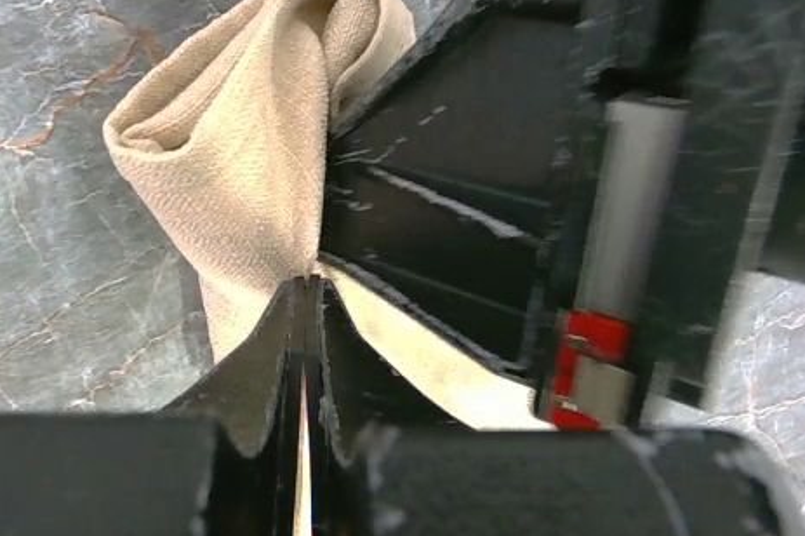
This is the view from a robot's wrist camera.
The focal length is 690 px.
Looking through the camera, the cloth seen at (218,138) is about 15 cm away.
To be in line with the cloth, the fingertips should slide 2 cm left.
